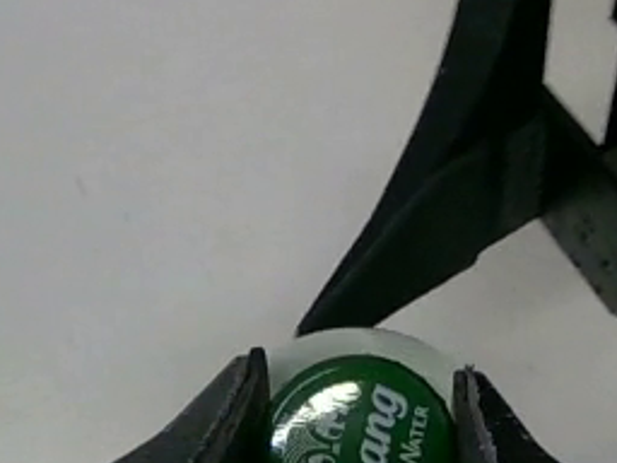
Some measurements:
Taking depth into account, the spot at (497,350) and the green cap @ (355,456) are 0.45 meters apart.
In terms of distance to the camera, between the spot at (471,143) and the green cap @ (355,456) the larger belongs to the spot at (471,143).
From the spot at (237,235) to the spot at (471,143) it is 0.35 meters.
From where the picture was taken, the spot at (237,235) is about 0.56 meters away.
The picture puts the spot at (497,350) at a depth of 0.54 meters.
